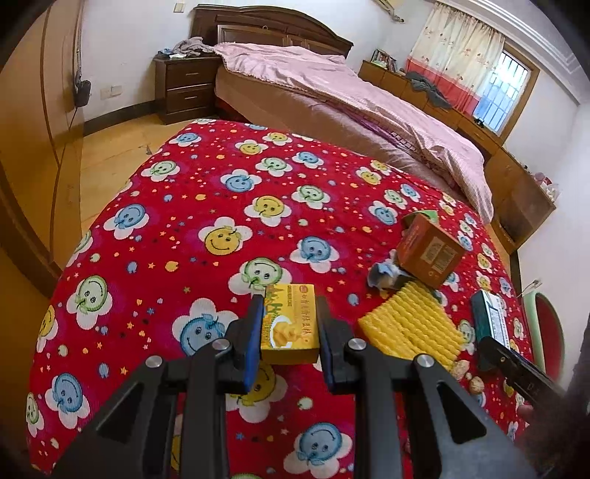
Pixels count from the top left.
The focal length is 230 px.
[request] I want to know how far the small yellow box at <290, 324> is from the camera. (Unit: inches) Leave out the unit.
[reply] 3.9
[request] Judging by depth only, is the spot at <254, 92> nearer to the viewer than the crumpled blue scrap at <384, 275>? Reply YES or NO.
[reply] NO.
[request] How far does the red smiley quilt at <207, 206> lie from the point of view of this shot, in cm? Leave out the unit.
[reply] 18.3
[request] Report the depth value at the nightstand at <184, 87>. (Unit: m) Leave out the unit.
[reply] 1.181
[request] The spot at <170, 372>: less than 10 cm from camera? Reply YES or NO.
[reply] YES.
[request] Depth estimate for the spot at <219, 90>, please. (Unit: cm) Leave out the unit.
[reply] 130.8
